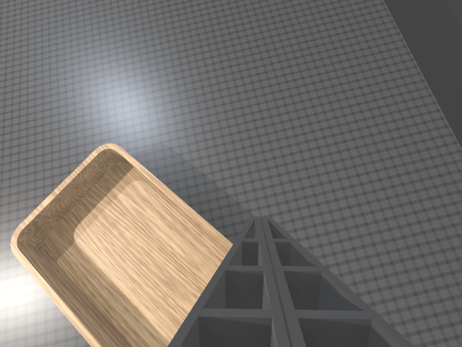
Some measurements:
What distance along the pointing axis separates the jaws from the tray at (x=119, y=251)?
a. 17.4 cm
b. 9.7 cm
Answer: b
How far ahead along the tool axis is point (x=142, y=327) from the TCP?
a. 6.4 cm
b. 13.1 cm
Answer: a
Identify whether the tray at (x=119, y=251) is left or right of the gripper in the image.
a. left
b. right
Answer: a
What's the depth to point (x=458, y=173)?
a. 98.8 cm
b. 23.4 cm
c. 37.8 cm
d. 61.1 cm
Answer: b
